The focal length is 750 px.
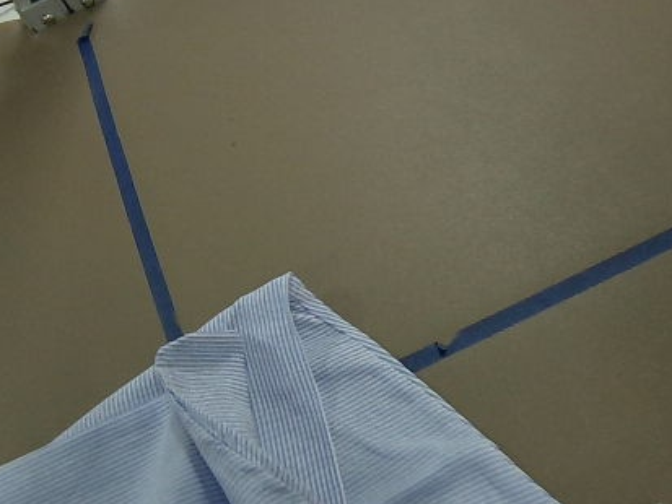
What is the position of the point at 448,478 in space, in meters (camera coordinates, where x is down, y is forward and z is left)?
(0.103, 0.342, -0.051)

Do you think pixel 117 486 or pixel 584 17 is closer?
pixel 117 486

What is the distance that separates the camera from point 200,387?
0.38 metres

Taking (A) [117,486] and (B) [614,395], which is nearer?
(B) [614,395]

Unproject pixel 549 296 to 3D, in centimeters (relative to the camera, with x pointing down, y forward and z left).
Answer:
(2.2, 37.6, -10.7)

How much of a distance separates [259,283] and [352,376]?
0.08m

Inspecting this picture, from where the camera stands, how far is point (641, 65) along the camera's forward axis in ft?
1.42

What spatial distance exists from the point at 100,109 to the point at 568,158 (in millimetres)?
314

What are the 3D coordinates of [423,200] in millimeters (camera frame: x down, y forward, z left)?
(-29, 422, -49)

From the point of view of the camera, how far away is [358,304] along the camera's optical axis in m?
0.40

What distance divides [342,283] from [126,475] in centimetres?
14.6

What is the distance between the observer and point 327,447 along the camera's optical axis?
13.98 inches

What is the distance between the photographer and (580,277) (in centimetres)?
37.7

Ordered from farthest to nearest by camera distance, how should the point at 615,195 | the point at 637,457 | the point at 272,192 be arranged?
the point at 272,192
the point at 615,195
the point at 637,457

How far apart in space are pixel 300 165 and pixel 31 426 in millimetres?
210

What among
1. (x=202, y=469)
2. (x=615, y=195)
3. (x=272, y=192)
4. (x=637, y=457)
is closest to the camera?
(x=637, y=457)

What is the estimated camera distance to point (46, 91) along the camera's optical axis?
54.3cm

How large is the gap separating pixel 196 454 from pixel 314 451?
0.06m

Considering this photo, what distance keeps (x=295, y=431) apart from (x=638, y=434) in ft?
0.51

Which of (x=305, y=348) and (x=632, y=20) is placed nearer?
(x=305, y=348)

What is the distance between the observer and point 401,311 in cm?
39.1

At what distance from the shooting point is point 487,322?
0.38m

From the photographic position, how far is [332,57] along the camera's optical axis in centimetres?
49.4
